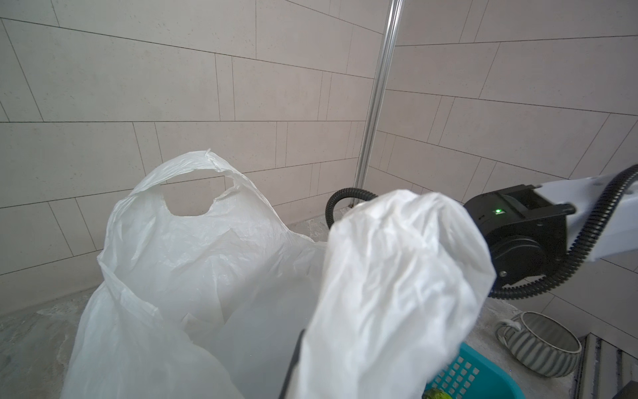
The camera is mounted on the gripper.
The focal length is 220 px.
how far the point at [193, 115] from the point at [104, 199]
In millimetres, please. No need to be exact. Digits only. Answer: 251
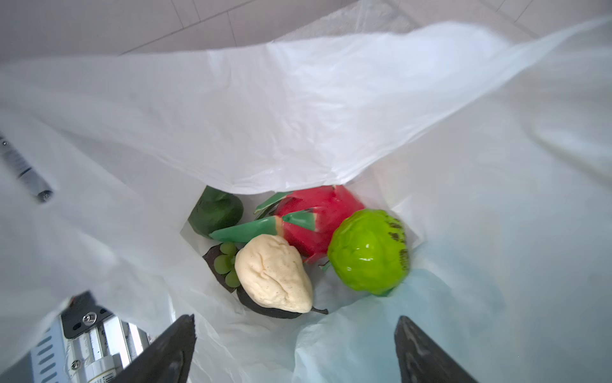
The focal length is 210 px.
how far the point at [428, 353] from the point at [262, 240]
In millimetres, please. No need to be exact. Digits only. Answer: 182
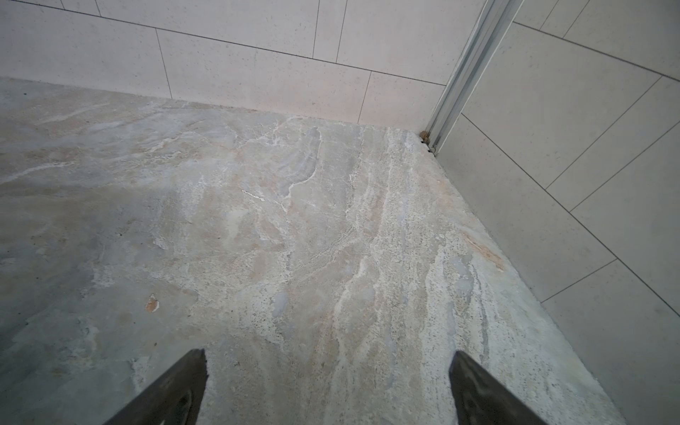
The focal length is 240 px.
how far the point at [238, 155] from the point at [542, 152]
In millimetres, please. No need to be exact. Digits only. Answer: 357
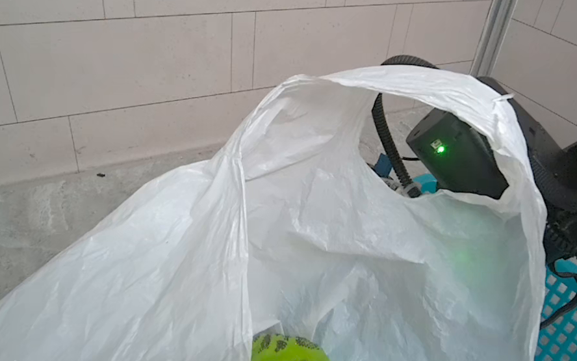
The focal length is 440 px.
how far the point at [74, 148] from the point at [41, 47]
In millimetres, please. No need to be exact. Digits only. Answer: 145
